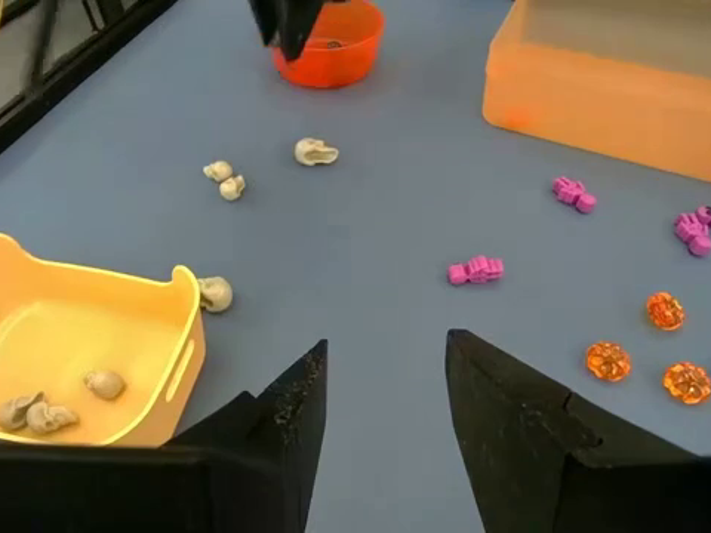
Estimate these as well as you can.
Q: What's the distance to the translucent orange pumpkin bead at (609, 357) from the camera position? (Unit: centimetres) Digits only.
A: 28
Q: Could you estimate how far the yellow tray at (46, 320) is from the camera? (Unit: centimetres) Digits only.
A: 30
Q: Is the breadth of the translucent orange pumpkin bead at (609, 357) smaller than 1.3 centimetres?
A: No.
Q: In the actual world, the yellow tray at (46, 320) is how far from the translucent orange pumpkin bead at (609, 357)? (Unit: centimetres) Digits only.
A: 34
